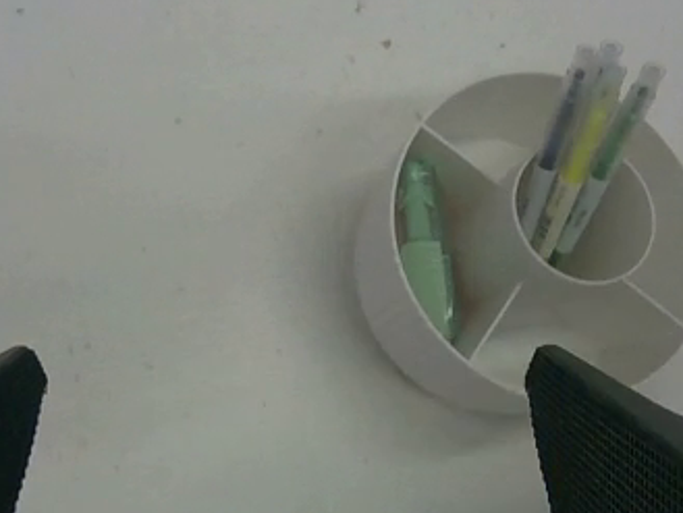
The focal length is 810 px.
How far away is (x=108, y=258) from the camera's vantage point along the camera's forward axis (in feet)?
1.308

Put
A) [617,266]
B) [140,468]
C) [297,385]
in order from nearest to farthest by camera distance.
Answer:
[617,266], [140,468], [297,385]

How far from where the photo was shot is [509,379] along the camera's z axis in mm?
409

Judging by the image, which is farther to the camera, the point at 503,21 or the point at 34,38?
the point at 503,21

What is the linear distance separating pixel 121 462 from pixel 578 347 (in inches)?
8.58

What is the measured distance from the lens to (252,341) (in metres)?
0.403

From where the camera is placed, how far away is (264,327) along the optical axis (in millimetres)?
406

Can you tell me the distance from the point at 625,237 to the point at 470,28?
19.5 cm

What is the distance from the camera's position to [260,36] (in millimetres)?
451

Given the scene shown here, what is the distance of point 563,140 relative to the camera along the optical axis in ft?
1.050

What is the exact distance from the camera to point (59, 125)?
0.412 m

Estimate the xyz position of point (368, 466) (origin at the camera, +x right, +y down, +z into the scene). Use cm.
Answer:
(1.3, 10.4, 39.8)

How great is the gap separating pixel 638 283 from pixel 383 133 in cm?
15.6

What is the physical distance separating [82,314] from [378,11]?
0.787ft

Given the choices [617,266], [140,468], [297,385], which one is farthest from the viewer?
[297,385]

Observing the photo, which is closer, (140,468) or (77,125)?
(140,468)

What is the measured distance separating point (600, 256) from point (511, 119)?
0.075m

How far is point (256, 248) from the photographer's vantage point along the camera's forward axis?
0.416m

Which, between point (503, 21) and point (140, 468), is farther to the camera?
point (503, 21)

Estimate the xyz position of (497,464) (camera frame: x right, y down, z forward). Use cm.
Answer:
(7.9, 10.6, 41.3)

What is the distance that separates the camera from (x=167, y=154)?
42.0 centimetres

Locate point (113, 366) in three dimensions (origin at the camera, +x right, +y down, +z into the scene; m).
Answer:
(-0.110, 0.053, 0.385)

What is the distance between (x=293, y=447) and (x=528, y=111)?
0.637 feet
